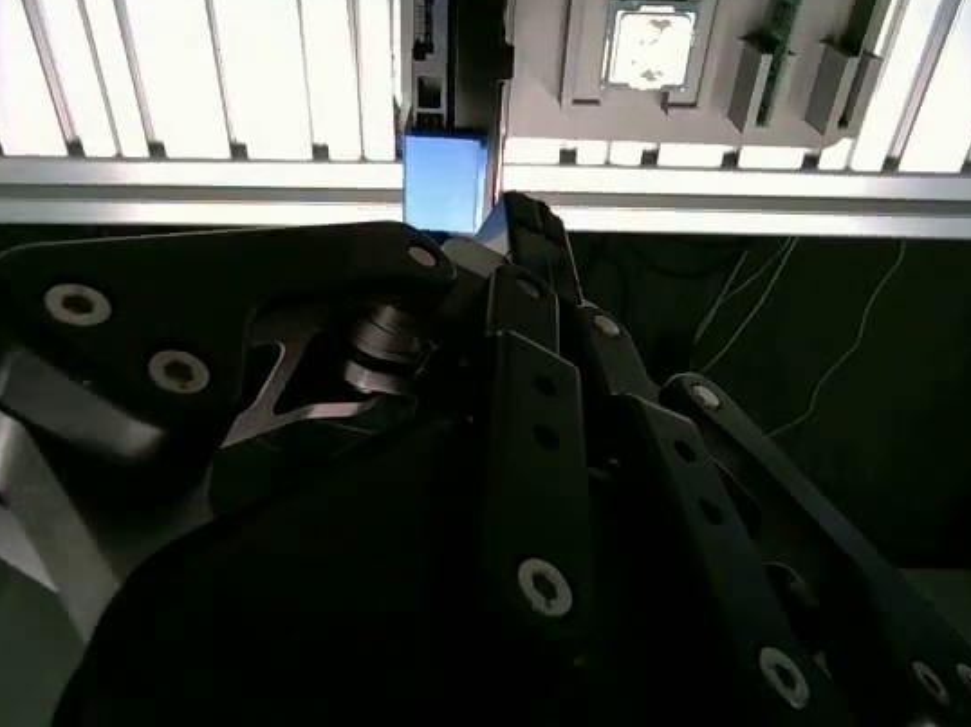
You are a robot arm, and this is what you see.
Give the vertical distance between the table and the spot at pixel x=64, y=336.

26.9 centimeters

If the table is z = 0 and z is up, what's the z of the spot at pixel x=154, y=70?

0.0 centimeters

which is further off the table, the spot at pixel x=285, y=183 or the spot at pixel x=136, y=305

The spot at pixel x=136, y=305

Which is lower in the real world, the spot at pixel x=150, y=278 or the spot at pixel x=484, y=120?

The spot at pixel x=484, y=120

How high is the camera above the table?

32.5 centimeters

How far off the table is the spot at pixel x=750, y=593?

28.0 centimeters

